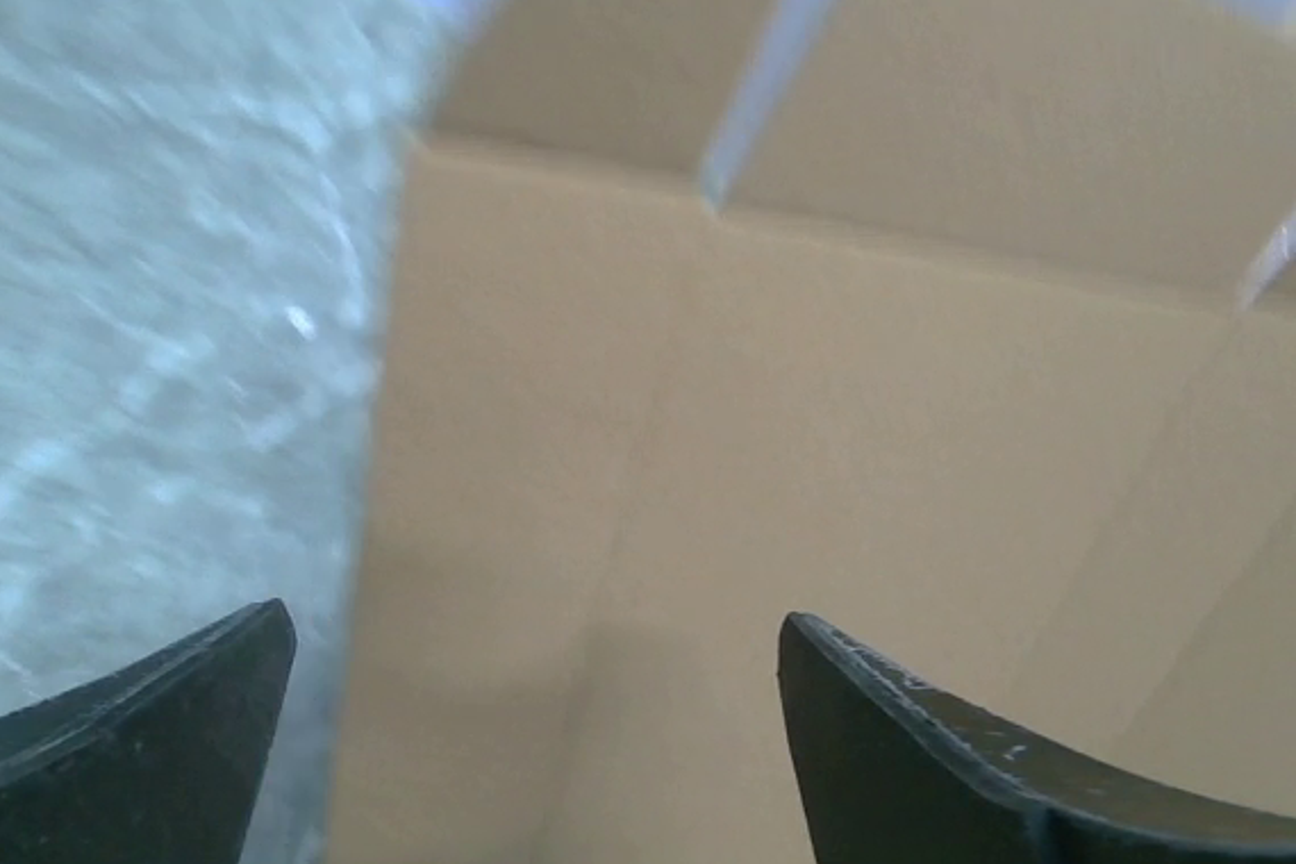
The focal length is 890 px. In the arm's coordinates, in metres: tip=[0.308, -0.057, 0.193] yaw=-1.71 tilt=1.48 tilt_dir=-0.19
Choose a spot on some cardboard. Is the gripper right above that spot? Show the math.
Cardboard: at (865, 424)
Spot straight below the gripper: (417, 703)
Offset right in the image ~ 0.075 m
Offset up in the image ~ 0.066 m
Image right, in the arm's axes = (cos(yaw), sin(yaw)) = (cos(-1.71), sin(-1.71)) = (-0.139, -0.990)
Image up, in the arm's axes = (-sin(yaw), cos(yaw)) = (0.990, -0.139)
Move = offset right * image right + offset up * image up = 0.075 * (-0.139, -0.990) + 0.066 * (0.990, -0.139) = (0.055, -0.083) m
Goal = tip + move = (0.308, -0.057) + (0.055, -0.083) = (0.363, -0.140) m
Length of the move = sqrt(0.055**2 + (-0.083)**2) = 0.100 m
Lined up (within 0.02 m)? 0.100 >= 0.02, so no
